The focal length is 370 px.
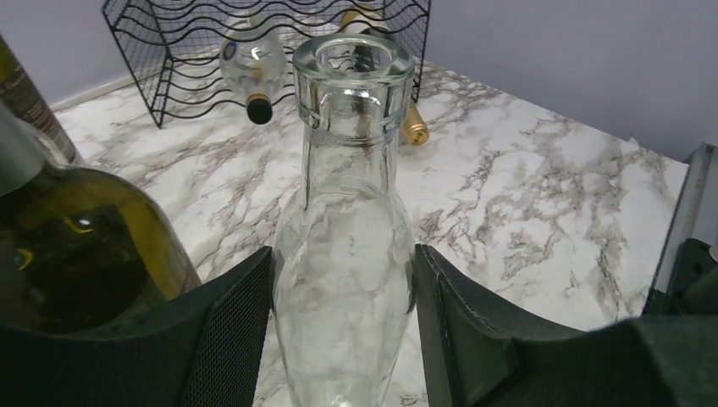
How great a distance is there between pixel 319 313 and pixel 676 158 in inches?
25.36

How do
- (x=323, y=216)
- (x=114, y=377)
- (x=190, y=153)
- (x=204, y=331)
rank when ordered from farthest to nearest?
(x=190, y=153)
(x=323, y=216)
(x=204, y=331)
(x=114, y=377)

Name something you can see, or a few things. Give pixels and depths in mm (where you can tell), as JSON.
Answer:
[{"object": "clear empty glass bottle", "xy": [343, 253]}, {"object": "dark cap", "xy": [259, 110], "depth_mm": 409}, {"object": "gold-capped bottle", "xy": [410, 127]}]

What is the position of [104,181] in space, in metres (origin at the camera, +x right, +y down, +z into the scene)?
(-0.093, -0.010, 0.131)

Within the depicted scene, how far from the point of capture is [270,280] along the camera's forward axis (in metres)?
0.13

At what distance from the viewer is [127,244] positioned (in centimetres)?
12.8

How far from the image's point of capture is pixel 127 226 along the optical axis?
12.9cm

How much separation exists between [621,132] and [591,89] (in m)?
0.08

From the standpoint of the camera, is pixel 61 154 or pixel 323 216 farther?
pixel 61 154

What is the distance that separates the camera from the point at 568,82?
0.57 metres

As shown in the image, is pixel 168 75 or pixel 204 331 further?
pixel 168 75

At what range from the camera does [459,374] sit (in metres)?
0.08

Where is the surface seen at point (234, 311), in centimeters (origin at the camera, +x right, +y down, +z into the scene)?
(-3.3, 2.6, 9.3)

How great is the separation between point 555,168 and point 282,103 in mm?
387

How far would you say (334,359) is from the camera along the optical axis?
12.5cm

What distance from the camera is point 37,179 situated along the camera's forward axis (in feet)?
0.35

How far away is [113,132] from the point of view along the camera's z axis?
1.558 feet

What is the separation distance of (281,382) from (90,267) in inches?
7.78
